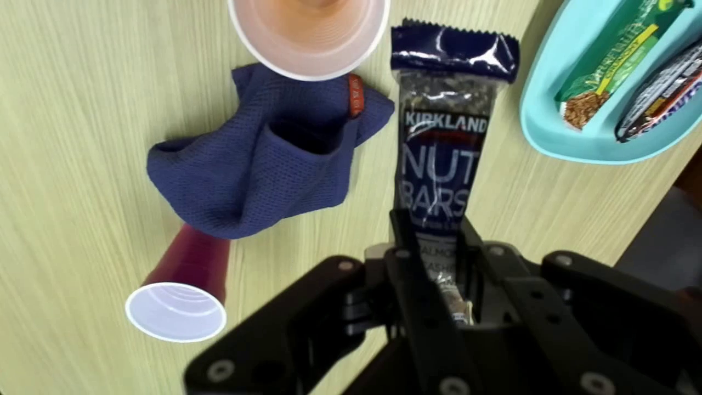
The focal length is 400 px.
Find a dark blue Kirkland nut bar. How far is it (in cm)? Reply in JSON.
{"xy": [452, 63], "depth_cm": 13.4}
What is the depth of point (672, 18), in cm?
33.5
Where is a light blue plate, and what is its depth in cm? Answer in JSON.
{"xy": [588, 147], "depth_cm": 42.4}
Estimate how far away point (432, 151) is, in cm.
14.4
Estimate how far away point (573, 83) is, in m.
0.369
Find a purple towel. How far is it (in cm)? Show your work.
Position in the image: (256, 173)
Endpoints: (193, 226), (347, 79)
Apparent span = √((347 − 193)² + (226 − 79)²) = 213 px
Actual span ≈ 20.5 cm
Depth = focal length × actual span / apparent span = 400 × 20.5 / 213 = 38.5 cm
